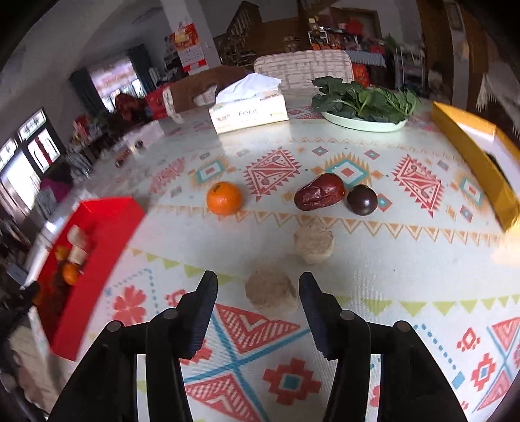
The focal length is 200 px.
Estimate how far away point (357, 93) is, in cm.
24.6
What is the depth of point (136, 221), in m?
0.235
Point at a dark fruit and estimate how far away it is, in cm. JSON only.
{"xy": [361, 200], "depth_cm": 15.2}
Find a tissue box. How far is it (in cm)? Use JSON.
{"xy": [266, 107], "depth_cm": 31.2}
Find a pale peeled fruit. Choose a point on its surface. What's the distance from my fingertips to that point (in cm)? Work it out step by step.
Where the fingertips would meet: pixel (258, 279), depth ~ 12.9 cm
Pale peeled fruit: pixel (313, 241), depth ~ 14.2 cm
Forward = object depth - fingertip depth = 14.2 - 12.9 = 1.3 cm
Right of the fingertips ~ 4.0 cm
Down from the fingertips ~ -2.4 cm
Total distance = sqrt(forward**2 + right**2 + down**2) = sqrt(1.3**2 + 4.0**2 + (-2.4)**2) = 4.8 cm
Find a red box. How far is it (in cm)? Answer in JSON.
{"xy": [114, 229], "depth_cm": 20.1}
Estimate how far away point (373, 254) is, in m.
0.139
